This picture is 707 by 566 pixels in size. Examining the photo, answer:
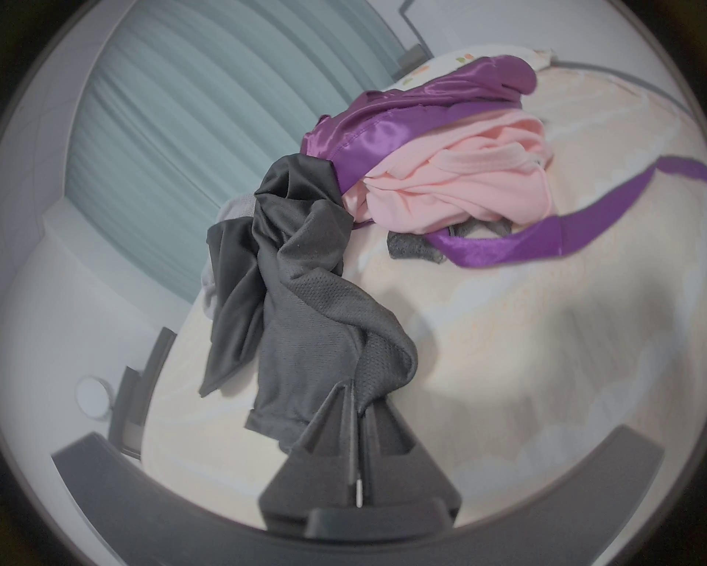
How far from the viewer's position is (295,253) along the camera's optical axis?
12.1cm

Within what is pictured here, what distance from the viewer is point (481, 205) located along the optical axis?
3.29 inches

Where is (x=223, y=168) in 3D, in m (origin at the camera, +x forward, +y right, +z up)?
(1.083, -0.938, 0.831)

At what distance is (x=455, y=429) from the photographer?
2.25 inches

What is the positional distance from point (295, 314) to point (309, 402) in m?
0.059

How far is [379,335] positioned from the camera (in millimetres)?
88

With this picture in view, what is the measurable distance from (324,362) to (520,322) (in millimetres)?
100

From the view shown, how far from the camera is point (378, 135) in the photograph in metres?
0.123

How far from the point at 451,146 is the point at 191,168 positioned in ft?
5.772

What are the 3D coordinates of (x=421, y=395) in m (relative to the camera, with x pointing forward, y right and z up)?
(0.074, 0.030, -0.049)

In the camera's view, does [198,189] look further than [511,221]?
Yes

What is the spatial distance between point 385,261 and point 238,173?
1524 mm

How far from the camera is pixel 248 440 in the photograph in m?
0.114

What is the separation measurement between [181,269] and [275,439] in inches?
97.77

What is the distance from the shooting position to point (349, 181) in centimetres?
15.7

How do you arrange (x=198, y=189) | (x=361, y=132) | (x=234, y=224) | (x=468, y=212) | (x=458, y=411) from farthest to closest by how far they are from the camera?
(x=198, y=189), (x=234, y=224), (x=361, y=132), (x=468, y=212), (x=458, y=411)

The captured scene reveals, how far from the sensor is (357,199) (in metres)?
0.172

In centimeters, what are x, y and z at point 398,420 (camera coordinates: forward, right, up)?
(5.8, 1.6, -4.9)

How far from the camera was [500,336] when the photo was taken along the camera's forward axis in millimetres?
66

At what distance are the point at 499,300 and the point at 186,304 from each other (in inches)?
119.62

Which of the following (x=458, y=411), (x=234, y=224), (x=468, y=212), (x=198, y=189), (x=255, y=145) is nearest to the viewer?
(x=458, y=411)

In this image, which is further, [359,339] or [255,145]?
[255,145]

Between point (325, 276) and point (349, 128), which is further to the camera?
point (349, 128)
